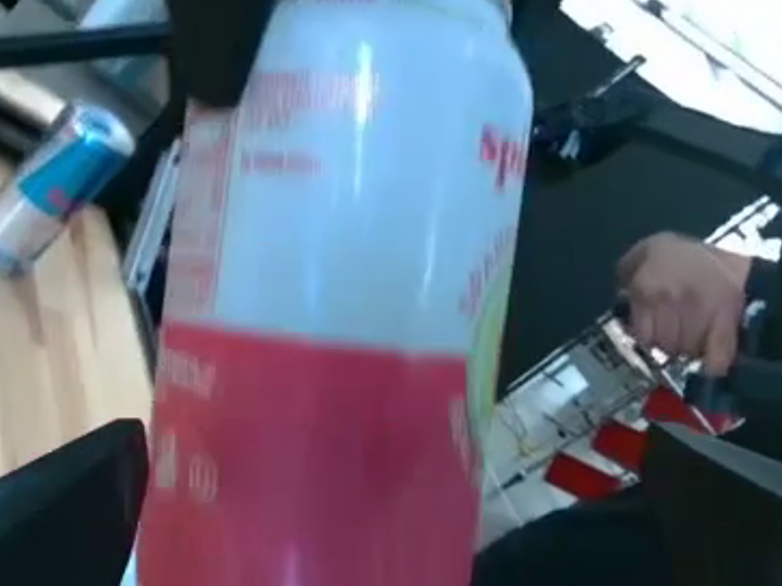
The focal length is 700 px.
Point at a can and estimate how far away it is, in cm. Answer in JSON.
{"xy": [350, 192], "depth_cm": 10.7}
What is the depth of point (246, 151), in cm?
11.1
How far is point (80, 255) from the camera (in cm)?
61.7
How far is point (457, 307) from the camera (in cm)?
11.3
